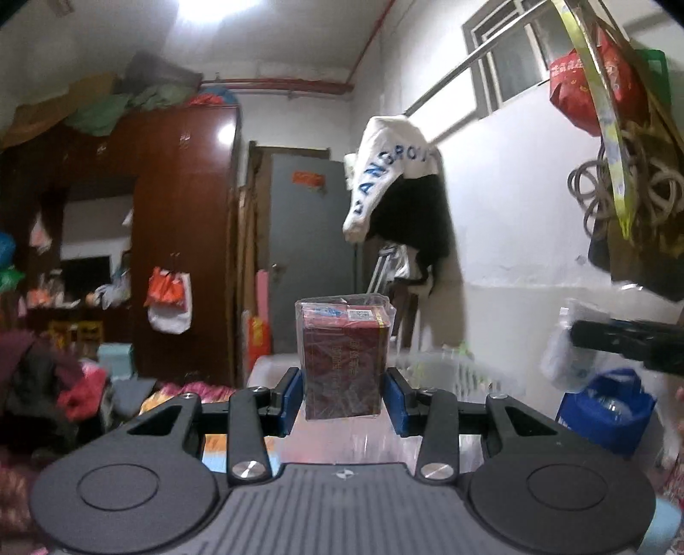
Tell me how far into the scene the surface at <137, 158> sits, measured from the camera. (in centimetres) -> Estimated at 191.8 centimetres.
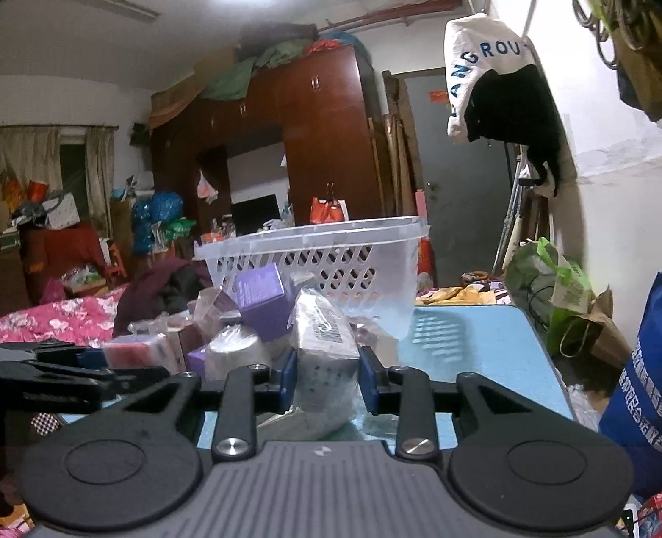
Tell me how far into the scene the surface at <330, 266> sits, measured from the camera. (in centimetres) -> Estimated at 32.0 centimetres.
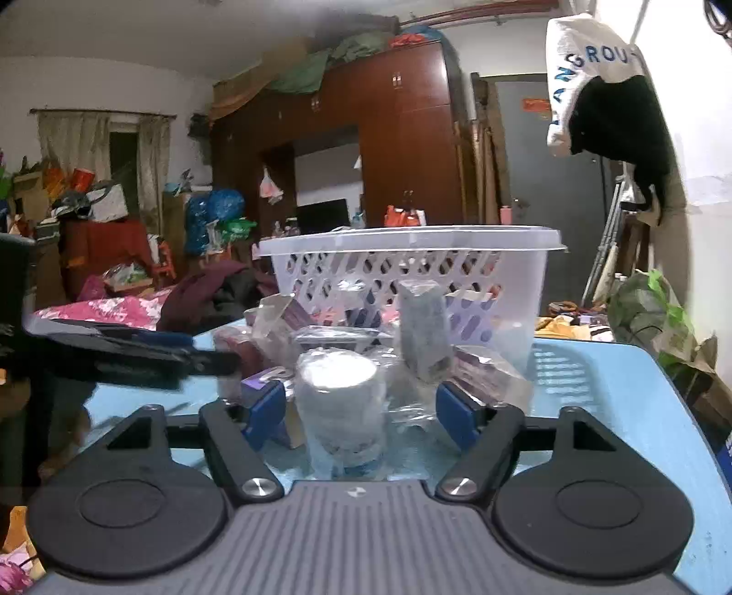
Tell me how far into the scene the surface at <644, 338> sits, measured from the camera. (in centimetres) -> Estimated at 68.0 centimetres.
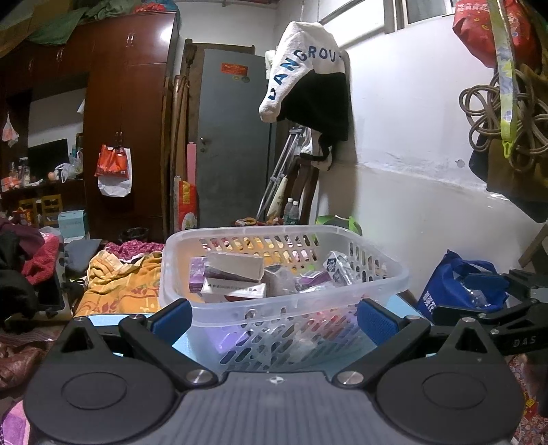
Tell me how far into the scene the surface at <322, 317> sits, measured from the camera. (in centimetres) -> Estimated at 26.0 centimetres.
